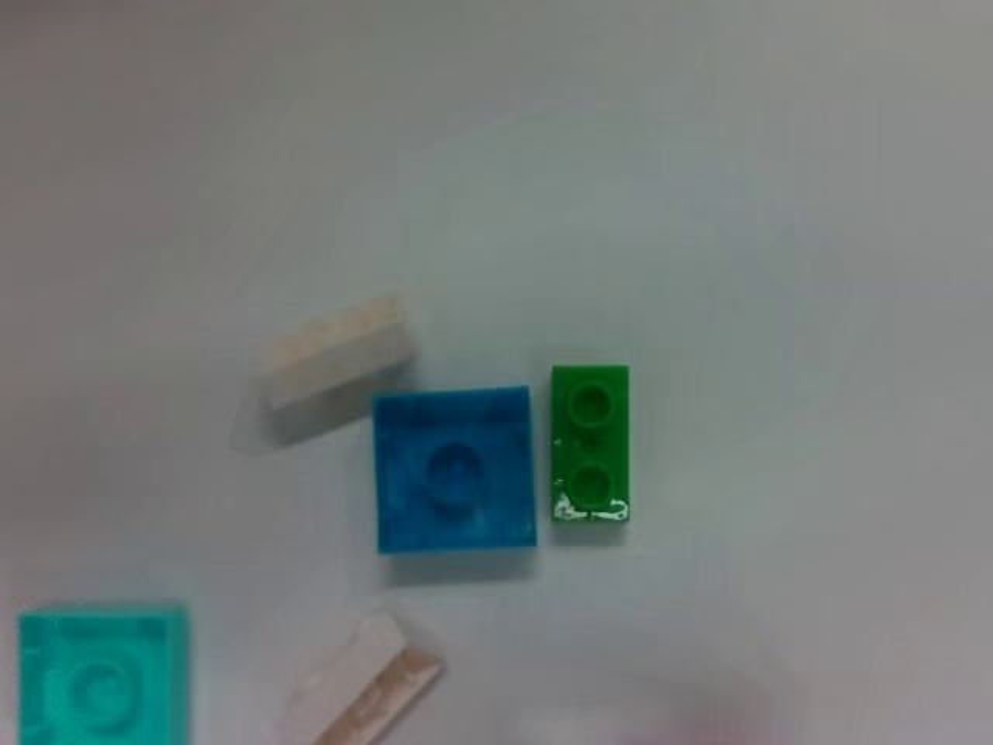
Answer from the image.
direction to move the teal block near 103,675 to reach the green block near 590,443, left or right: right
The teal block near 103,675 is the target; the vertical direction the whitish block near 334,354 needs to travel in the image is down.
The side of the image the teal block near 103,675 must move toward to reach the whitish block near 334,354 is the right.
